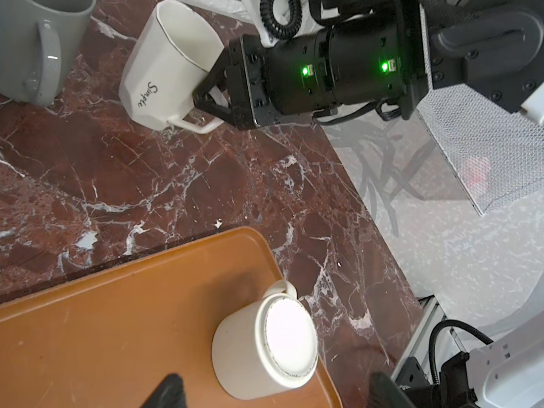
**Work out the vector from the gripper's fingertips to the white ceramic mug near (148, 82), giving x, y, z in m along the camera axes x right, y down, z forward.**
(-0.125, -0.160, 0.232)

